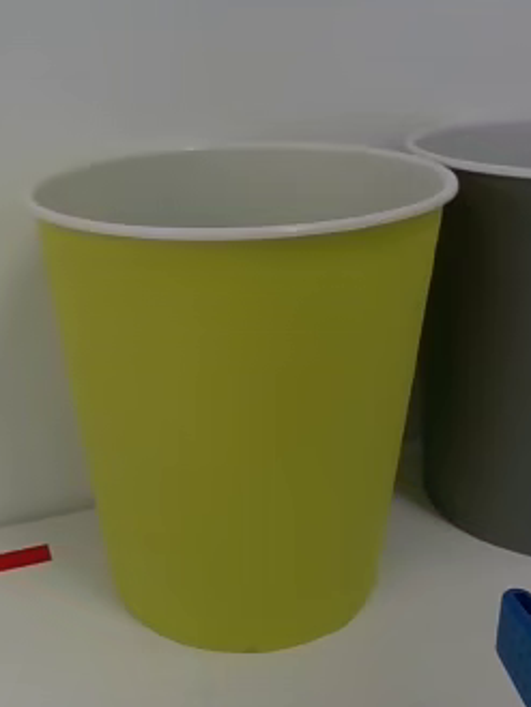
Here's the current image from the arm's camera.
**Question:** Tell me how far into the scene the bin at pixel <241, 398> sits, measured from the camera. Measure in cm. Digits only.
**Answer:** 36.5

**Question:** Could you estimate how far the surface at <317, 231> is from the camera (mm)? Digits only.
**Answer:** 330

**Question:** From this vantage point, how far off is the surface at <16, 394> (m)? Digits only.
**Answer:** 0.516

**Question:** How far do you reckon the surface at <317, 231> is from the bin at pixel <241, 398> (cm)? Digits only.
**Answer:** 8.1

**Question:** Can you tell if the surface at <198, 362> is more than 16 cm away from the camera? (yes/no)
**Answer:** yes

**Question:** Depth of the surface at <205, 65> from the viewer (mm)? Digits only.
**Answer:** 494

